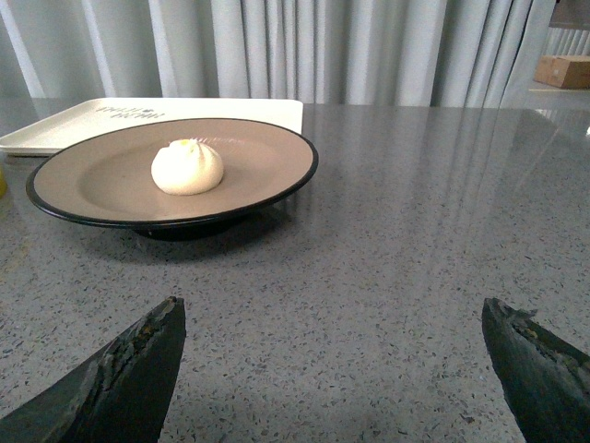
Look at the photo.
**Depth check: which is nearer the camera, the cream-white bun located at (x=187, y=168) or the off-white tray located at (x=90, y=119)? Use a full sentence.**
Of the two, the cream-white bun located at (x=187, y=168) and the off-white tray located at (x=90, y=119), the one nearest the camera is the cream-white bun.

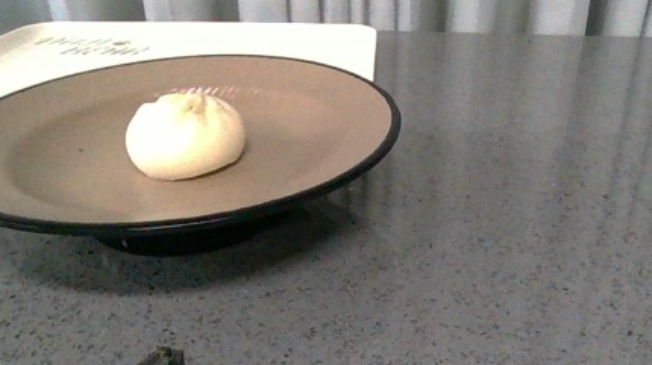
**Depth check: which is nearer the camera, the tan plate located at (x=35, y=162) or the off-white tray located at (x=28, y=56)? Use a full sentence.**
Of the two, the tan plate located at (x=35, y=162) and the off-white tray located at (x=28, y=56), the one nearest the camera is the tan plate.

